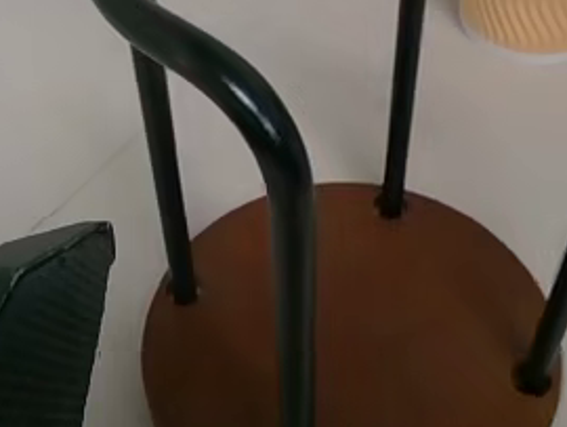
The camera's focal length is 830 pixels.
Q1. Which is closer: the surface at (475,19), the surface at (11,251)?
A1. The surface at (11,251).

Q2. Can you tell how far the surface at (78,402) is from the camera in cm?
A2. Roughly 9.1 cm.

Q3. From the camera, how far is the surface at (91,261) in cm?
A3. Roughly 9.8 cm.

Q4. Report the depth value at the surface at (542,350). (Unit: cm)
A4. Roughly 18.4 cm.

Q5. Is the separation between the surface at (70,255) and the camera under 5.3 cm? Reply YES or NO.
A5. NO.

